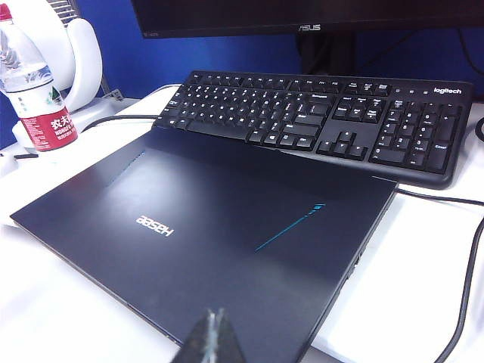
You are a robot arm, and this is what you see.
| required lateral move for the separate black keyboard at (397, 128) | Right. |
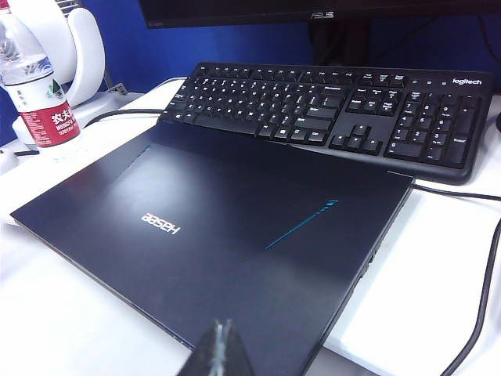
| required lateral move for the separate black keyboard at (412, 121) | Right. |
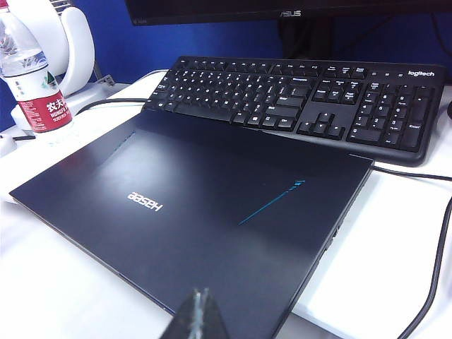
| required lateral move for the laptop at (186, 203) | Left. |
